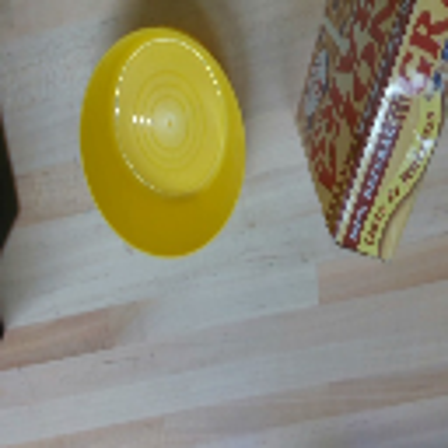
- Quick one: depth of the yellow bowl?
- 333 millimeters
- Set the gripper width for the yellow bowl: how wide is it?
- 117 millimeters
